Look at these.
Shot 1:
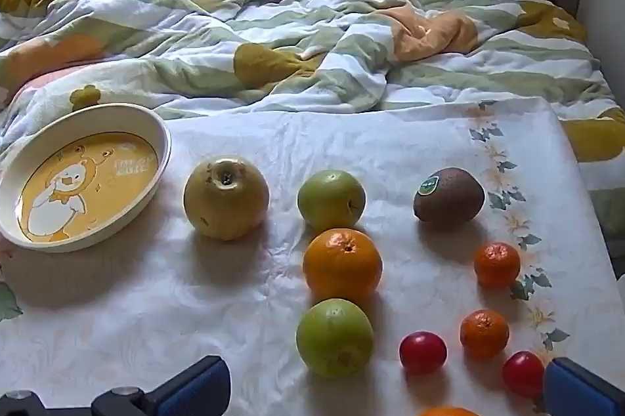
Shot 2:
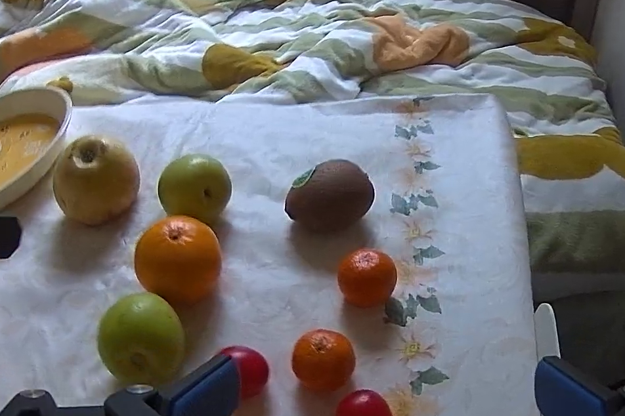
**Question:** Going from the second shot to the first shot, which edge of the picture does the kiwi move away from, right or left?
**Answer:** Left.

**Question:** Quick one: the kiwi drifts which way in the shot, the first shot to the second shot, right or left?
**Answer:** Left.

